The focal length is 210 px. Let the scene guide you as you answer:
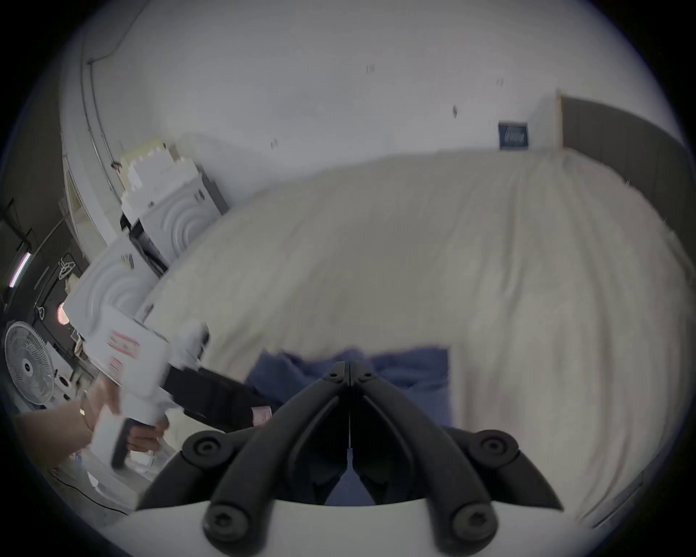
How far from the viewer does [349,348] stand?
22.9cm

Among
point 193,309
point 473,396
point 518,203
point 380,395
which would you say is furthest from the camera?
point 193,309

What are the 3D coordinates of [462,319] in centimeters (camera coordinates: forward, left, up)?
(20.6, -12.9, -4.6)

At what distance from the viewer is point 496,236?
10.45 inches

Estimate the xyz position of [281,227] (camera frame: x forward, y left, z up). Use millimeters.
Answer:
(549, 187, 144)

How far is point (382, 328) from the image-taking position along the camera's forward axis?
235mm

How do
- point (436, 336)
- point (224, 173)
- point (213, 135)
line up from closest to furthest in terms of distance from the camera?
point (436, 336)
point (213, 135)
point (224, 173)

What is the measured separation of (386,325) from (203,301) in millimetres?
439

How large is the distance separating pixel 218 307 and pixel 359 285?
0.30 m

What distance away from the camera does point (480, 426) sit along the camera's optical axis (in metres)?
0.13

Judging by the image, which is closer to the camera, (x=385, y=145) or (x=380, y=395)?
(x=380, y=395)

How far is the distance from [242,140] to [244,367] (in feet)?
4.38

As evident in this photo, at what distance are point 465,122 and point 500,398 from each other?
110.2 cm

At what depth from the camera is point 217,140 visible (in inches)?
39.37

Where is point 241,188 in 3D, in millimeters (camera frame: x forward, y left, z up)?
(1248, 752, 642)

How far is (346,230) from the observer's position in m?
0.41

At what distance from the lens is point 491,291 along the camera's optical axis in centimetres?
21.3

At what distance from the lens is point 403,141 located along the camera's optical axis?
0.85m

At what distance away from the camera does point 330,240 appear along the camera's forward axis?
40.3cm

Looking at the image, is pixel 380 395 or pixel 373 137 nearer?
pixel 380 395

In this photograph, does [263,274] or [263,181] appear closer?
[263,274]

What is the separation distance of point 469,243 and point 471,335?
0.504ft

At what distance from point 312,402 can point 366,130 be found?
3.663 feet
